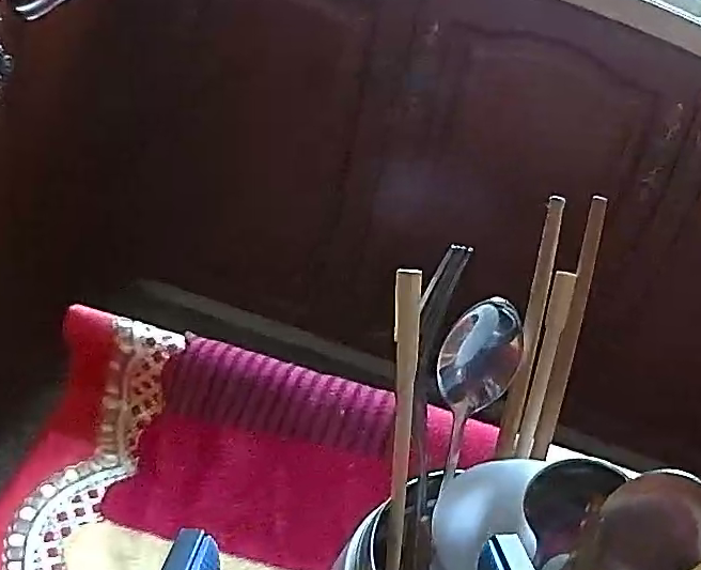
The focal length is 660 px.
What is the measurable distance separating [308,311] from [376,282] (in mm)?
150

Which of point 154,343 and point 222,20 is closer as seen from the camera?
point 154,343

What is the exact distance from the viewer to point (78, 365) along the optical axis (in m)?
0.385

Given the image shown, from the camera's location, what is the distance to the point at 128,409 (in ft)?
1.235

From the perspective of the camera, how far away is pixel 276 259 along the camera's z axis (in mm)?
1153

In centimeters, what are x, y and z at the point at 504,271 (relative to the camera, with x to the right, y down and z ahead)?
(24.6, -2.6, 103.9)

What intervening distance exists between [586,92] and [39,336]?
0.901m

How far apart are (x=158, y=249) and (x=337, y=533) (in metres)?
0.977

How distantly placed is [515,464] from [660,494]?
0.050 meters

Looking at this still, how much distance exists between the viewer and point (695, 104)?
814mm

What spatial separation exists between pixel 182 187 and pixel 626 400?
0.863m

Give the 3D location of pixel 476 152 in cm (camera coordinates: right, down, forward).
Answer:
(18.4, -20.0, 95.8)

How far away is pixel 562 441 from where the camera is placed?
1159 millimetres

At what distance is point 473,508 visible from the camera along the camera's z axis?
8.39 inches

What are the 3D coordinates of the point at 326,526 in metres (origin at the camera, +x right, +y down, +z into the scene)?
(-0.013, 0.125, 0.327)

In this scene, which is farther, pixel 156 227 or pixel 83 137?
pixel 156 227

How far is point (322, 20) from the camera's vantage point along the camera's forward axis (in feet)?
3.033

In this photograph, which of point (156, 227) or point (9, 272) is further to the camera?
point (156, 227)

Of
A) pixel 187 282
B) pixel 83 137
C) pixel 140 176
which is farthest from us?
pixel 187 282

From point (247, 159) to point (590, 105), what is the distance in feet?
1.784

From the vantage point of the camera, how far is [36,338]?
0.966 meters

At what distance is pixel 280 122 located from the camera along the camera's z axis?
1023 mm

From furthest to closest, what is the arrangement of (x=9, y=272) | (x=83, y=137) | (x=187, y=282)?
(x=187, y=282)
(x=83, y=137)
(x=9, y=272)
